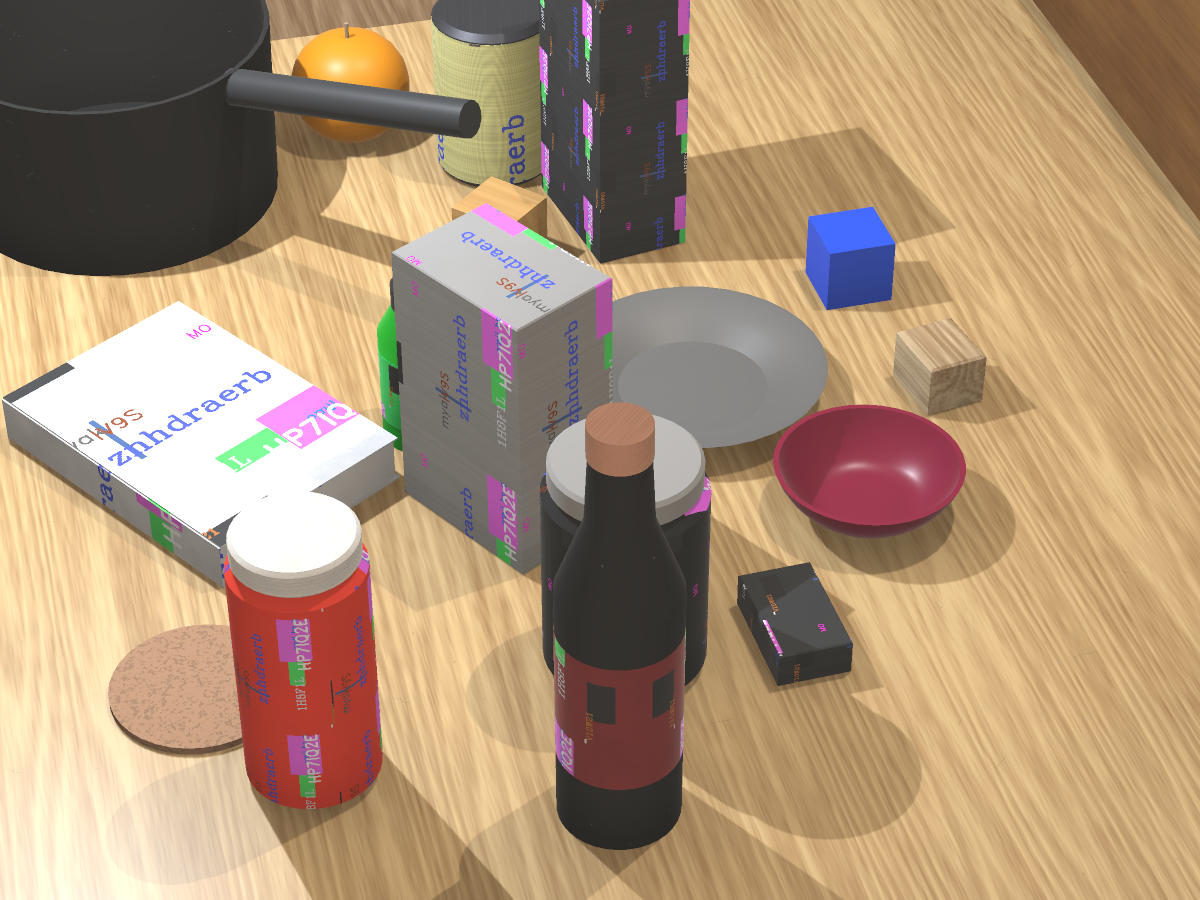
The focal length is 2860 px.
does the bowl located at <869, 469> sit further than 2.2 m away from the lens
no
does the can located at <495, 76> sit further than 3 m away from the lens
no
does the book located at <193, 432> sit further than 2.4 m away from the lens
no
does pixel <631, 825> sit further than 0.63 m away from the lens
yes
